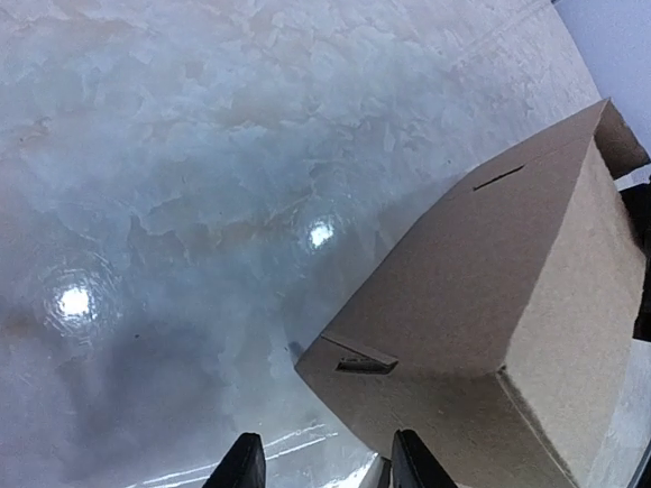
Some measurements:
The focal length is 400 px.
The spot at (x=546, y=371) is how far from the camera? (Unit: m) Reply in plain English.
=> The spot at (x=546, y=371) lies at roughly 0.075 m from the camera.
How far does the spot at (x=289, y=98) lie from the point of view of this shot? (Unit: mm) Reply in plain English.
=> The z-distance from the camera to the spot at (x=289, y=98) is 183 mm.
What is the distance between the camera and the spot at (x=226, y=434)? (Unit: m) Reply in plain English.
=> Seen from the camera, the spot at (x=226, y=434) lies at a depth of 0.134 m.
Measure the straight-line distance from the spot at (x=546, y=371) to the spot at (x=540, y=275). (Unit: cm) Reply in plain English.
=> Straight-line distance, the spot at (x=546, y=371) to the spot at (x=540, y=275): 2.2 cm.
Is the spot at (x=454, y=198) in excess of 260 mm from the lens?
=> No
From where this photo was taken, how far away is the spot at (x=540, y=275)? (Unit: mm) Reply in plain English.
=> Seen from the camera, the spot at (x=540, y=275) lies at a depth of 81 mm.
